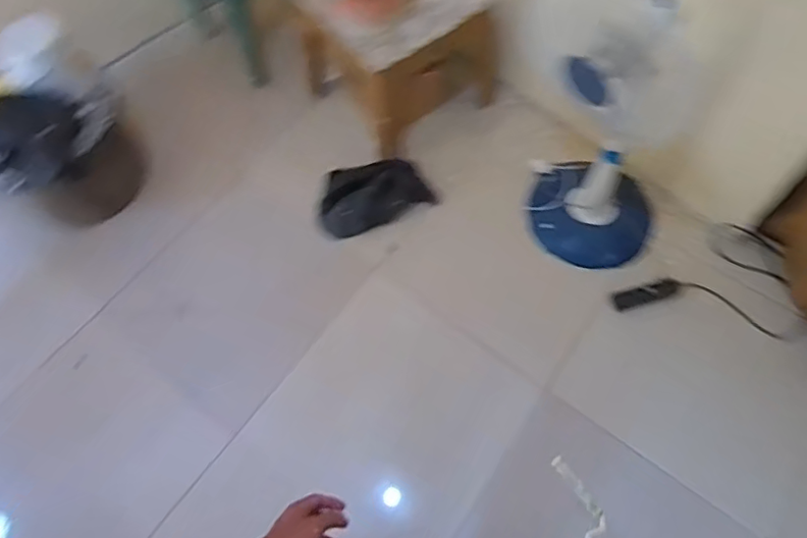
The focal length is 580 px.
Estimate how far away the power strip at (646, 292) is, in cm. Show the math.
Edge pixels: (612, 304), (683, 284)
True size: about 21.9 cm
Size in pixels = sqrt((683 - 612)^2 + (304 - 284)^2) = 74 px
Depth = focal length * true size / size in pixels = 580 * 21.9 / 74 = 171.6 cm
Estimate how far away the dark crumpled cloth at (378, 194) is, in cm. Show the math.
Edge pixels: (318, 222), (425, 180)
True size: about 38.4 cm
Size in pixels = sqrt((425 - 318)^2 + (222 - 180)^2) = 115 px
Depth = focal length * true size / size in pixels = 580 * 38.4 / 115 = 193.7 cm
